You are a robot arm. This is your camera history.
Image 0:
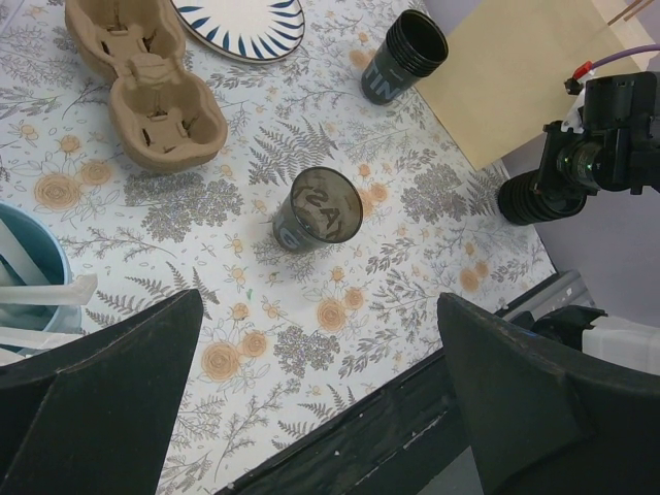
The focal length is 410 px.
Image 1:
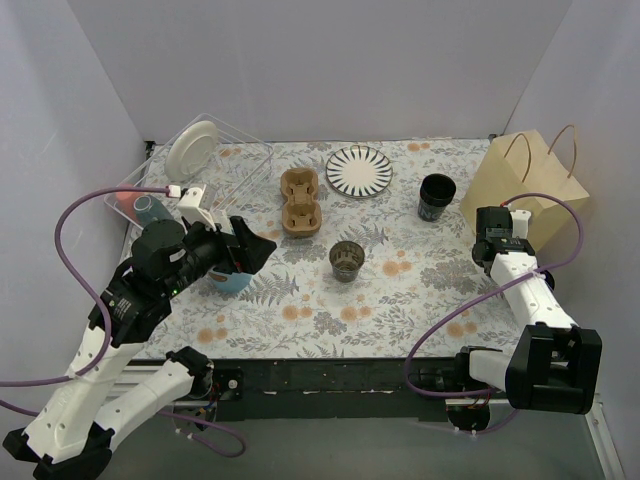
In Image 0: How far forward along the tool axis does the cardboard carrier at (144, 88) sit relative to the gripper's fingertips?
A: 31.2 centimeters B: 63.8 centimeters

A

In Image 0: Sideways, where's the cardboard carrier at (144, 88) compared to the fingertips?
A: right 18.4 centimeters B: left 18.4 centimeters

B

